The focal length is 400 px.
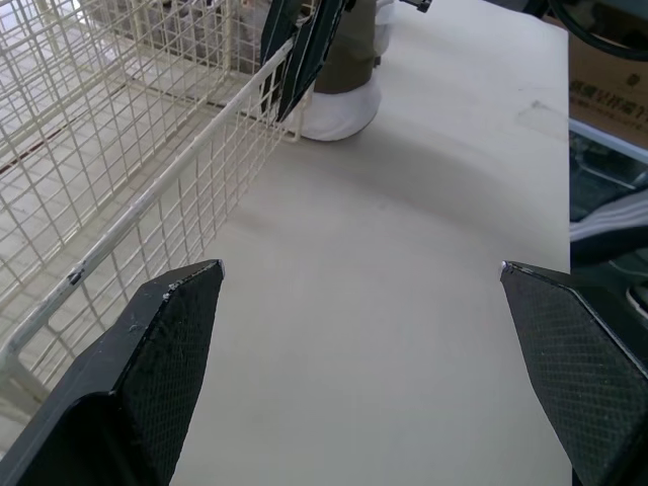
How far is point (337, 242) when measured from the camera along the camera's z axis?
0.890 ft

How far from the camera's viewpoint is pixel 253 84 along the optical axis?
0.582 ft

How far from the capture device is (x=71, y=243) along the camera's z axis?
233 millimetres

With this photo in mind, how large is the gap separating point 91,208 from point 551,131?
17.00 inches

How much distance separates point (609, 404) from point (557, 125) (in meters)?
0.448

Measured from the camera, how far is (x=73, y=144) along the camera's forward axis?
280 millimetres

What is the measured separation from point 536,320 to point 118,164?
27.9cm

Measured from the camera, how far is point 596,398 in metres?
0.065

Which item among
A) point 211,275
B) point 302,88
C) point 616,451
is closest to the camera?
point 616,451

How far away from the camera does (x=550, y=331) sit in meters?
0.078

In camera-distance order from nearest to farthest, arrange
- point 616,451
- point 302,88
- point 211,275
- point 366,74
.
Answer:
point 616,451
point 211,275
point 302,88
point 366,74

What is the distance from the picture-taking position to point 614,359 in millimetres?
61

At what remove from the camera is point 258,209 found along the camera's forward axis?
0.904ft

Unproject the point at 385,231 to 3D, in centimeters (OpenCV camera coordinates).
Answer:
(4.3, -0.7, 28.5)

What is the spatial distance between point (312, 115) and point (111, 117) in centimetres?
15.2

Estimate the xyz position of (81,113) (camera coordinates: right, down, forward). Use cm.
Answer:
(-17.6, -9.2, 28.6)

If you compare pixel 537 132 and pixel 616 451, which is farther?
pixel 537 132

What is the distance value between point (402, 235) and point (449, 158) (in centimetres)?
10.8

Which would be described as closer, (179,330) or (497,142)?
(179,330)

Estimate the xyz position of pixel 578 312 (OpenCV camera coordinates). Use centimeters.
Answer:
(4.4, 1.3, 6.9)

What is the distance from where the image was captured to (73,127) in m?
0.288

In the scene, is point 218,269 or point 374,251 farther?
point 374,251

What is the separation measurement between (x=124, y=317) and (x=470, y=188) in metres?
0.311
